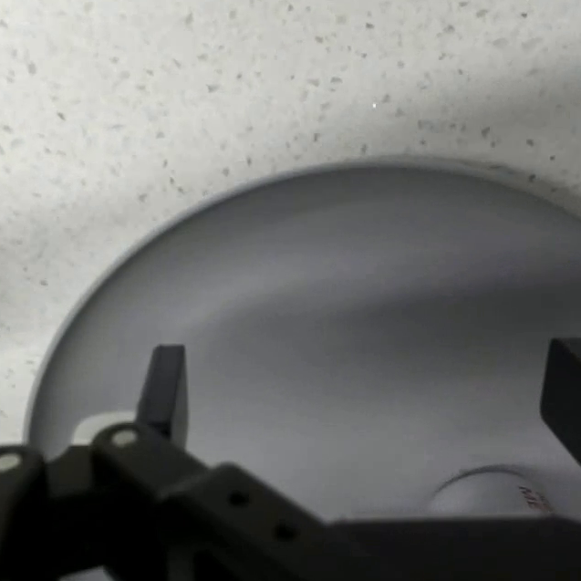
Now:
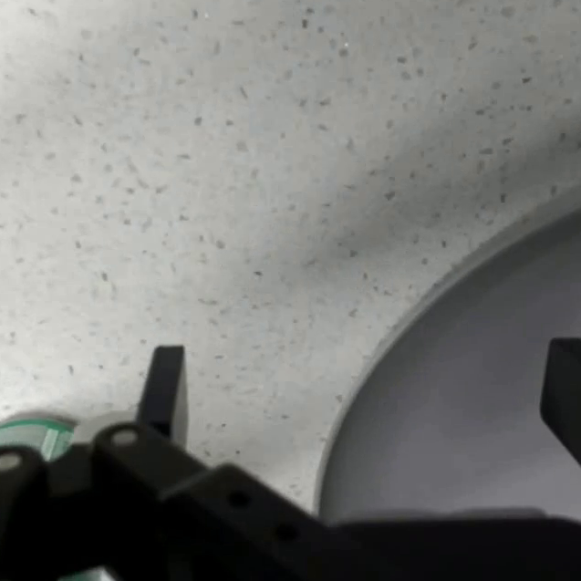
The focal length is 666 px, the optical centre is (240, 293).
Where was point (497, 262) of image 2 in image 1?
[288, 193]
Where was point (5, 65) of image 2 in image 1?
out of view
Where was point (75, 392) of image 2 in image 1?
out of view
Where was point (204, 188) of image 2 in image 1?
[34, 2]
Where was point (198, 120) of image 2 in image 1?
out of view
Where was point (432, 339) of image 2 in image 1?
[208, 253]
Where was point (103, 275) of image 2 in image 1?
out of view
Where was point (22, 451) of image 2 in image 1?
on the gripper
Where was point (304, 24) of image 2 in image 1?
out of view
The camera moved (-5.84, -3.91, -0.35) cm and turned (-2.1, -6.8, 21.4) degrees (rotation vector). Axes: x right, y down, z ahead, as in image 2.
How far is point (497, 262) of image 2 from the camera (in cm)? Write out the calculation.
Same point in image 1: (288, 193)
Lens distortion: small
Corrected for the turn = (288, 193) rotated by (2.1, 6.8, -21.4) degrees = (322, 141)
Disparity in x = 322 - 497 = -175 px
Pixels from centre = 322 - 240 = 82 px
Depth = (focal length * move right - pixels from centre * move ahead) / disparity = (666 * (-5.84) - 82 * (-0.35)) / (-175) = (-3889.44 - (-28.7)) / (-175) = -3860.74 / (-175) = 22.1 cm
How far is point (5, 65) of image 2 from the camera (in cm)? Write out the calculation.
Same point in image 1: out of view, so can't triangulate
Depth by eye ≈ 19.8 cm
